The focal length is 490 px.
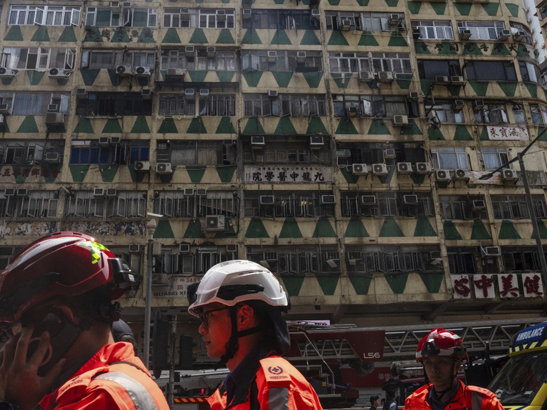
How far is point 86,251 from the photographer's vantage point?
200 cm

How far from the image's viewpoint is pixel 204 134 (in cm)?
2249

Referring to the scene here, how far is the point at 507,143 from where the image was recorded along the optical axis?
24.1m

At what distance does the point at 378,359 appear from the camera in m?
16.8

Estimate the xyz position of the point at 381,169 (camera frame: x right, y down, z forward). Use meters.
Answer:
(4.88, -1.60, 22.47)

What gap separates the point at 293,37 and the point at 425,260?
40.7ft

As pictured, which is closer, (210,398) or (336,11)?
(210,398)

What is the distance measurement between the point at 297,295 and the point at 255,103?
9252mm

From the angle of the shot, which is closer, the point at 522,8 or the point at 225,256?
the point at 225,256

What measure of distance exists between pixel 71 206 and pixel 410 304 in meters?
15.1

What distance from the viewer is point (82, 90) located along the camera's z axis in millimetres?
22400

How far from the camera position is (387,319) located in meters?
21.8

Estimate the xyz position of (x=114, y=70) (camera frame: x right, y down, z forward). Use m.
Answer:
(-7.54, -6.37, 23.03)

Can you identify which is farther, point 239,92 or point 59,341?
point 239,92

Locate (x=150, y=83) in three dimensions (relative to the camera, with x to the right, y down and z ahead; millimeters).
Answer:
(-5819, -5752, 23022)

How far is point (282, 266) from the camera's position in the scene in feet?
68.7

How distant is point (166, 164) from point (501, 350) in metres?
15.1

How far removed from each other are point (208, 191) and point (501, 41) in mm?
16984

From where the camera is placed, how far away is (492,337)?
17.7 metres

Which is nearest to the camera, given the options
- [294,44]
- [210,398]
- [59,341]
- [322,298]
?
[59,341]

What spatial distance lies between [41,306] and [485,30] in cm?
2856

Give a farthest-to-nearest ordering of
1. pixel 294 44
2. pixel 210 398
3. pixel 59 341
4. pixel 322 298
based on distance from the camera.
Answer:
pixel 294 44, pixel 322 298, pixel 210 398, pixel 59 341

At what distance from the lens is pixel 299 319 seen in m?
21.4
